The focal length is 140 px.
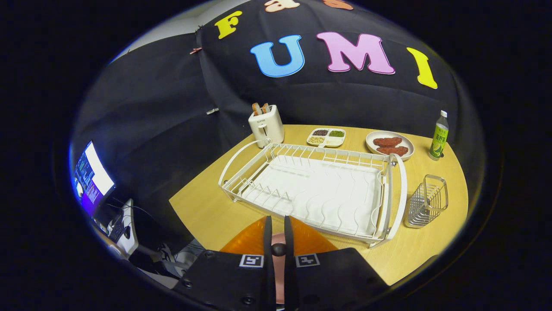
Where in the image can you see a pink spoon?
(280, 268)

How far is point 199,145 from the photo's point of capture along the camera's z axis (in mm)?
846

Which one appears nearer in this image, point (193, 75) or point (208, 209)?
point (208, 209)

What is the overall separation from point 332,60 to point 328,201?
67.5cm

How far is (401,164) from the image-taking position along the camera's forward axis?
0.18m

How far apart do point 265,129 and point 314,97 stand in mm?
344

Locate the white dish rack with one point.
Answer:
(399,194)

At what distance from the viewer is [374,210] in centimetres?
23.8

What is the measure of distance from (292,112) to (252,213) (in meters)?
0.65

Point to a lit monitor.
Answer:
(91, 176)

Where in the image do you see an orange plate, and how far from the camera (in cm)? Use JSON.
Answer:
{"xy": [241, 242], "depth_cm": 8.5}

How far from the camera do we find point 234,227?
0.30m

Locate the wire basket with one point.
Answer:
[427,201]

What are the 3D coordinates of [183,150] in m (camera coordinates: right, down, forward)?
(-0.623, -0.075, 0.759)

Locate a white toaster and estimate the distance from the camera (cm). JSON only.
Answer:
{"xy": [266, 124], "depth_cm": 52.7}

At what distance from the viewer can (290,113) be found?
0.77 metres

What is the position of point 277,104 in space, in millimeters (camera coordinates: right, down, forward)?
(-17, -378, 761)

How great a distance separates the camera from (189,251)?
76.3 cm

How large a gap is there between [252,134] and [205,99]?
1.609 feet

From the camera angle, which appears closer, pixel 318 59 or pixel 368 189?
pixel 368 189

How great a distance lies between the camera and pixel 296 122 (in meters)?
0.79

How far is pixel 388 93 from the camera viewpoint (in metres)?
0.43

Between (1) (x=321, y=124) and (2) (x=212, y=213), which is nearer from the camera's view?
(2) (x=212, y=213)
